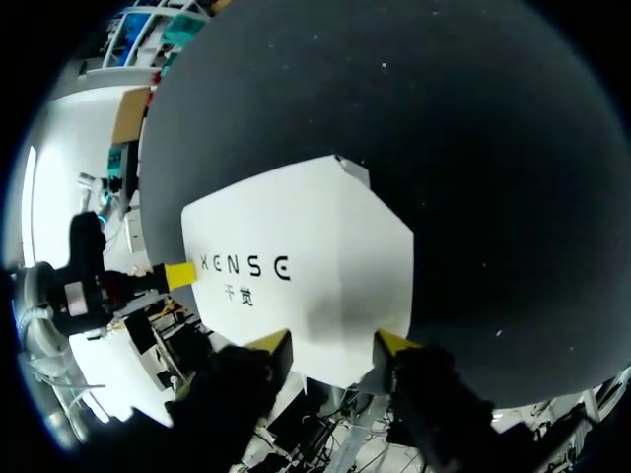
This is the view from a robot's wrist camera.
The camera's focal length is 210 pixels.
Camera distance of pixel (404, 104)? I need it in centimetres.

10.3 centimetres

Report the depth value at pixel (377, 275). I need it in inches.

4.2 inches

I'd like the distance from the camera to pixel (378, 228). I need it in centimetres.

10.1 centimetres

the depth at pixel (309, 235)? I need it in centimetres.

11.0 centimetres

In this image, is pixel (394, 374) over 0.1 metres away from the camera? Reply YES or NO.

NO

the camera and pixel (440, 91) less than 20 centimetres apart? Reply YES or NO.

YES

